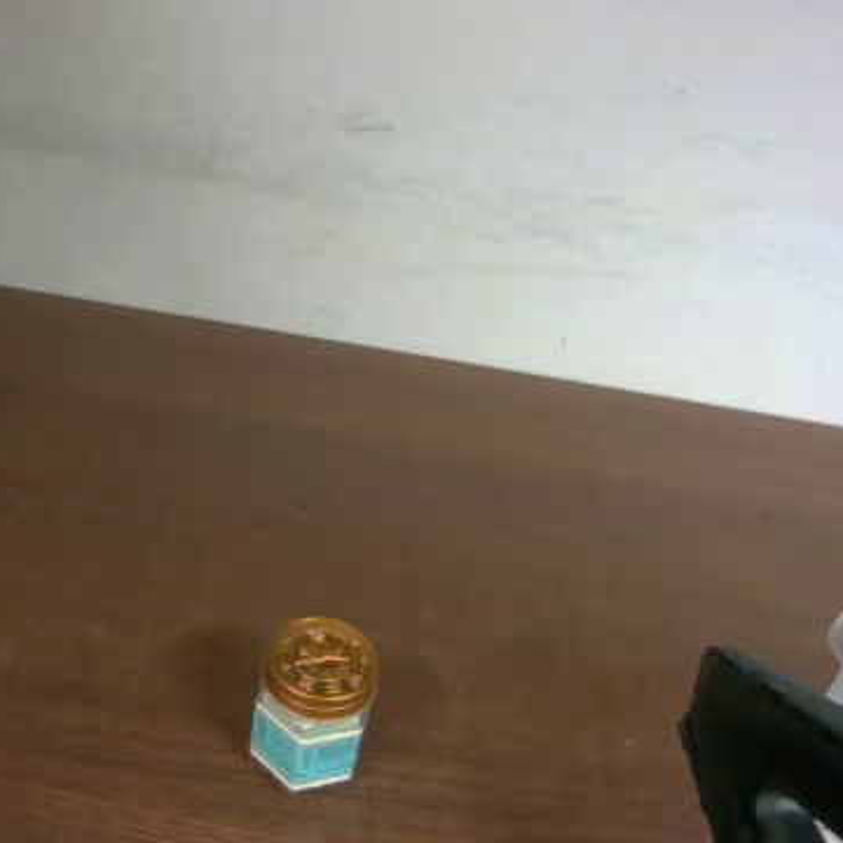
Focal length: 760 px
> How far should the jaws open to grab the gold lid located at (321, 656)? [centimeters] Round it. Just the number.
4
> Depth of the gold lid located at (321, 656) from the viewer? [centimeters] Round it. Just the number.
27
